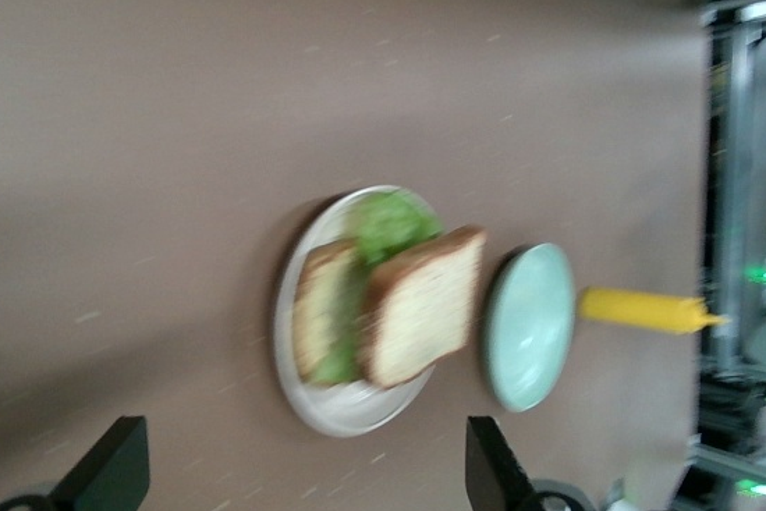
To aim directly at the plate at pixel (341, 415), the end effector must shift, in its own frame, down.
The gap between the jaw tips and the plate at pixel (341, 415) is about 28 cm.
